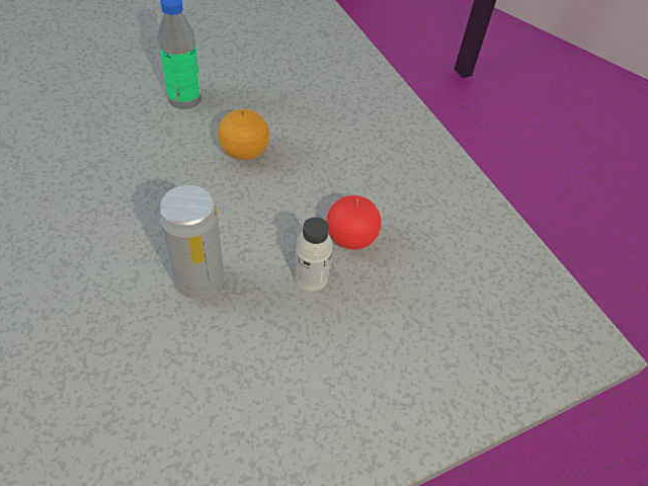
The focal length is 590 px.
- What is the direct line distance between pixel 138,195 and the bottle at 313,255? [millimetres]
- roughly 293 millimetres
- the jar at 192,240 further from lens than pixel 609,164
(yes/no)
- no
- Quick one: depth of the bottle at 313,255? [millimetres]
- roughly 694 millimetres
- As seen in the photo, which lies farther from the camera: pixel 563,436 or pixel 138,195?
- pixel 563,436
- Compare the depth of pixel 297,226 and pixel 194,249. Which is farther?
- pixel 297,226
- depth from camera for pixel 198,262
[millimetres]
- roughly 669 millimetres
